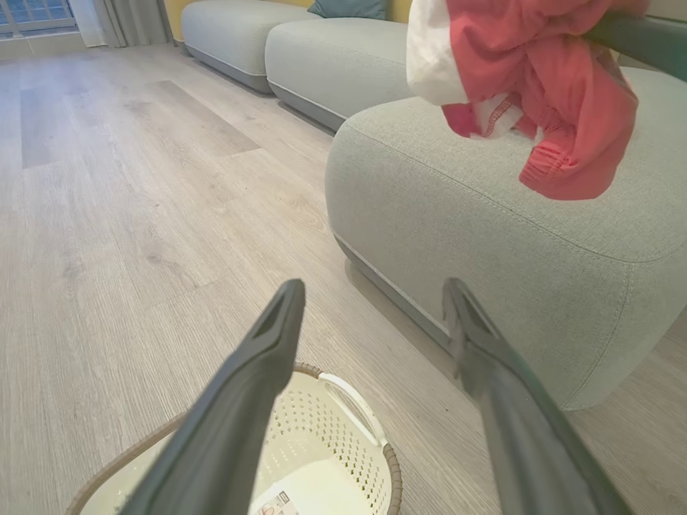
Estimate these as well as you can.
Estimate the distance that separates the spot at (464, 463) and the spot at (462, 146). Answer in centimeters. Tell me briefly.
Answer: About 44.8 centimetres apart.
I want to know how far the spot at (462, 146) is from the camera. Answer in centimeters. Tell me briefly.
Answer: Looks like 45.5 centimetres.
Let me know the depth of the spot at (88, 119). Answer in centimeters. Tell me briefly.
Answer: About 158.2 centimetres.
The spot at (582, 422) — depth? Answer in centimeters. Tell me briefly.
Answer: Roughly 51.8 centimetres from the viewpoint.
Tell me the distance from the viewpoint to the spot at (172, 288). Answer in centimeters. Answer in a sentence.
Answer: It's roughly 77.8 centimetres from the lens.
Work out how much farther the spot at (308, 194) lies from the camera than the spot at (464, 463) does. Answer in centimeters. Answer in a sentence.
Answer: The spot at (308, 194) sits 58.1 centimetres further back.
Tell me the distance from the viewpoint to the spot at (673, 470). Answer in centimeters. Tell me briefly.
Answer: 45.1 centimetres.
